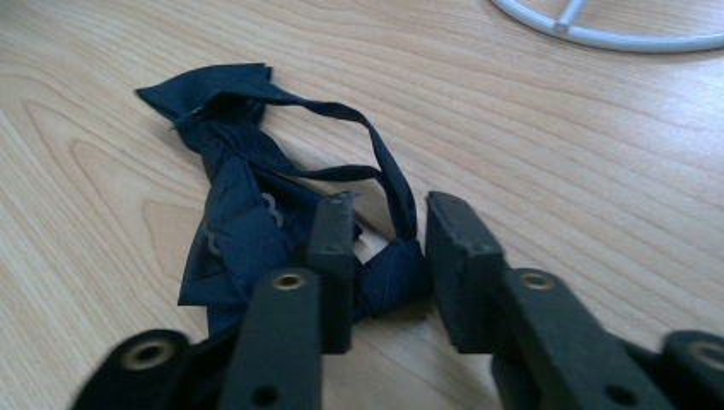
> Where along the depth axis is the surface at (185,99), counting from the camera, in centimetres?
14.4 centimetres
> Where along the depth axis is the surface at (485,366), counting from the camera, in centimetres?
9.4 centimetres
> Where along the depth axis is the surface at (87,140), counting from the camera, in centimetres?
16.0 centimetres
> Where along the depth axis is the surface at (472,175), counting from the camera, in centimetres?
12.3 centimetres
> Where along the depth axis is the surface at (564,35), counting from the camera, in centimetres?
14.7 centimetres
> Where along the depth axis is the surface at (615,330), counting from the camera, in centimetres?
9.3 centimetres
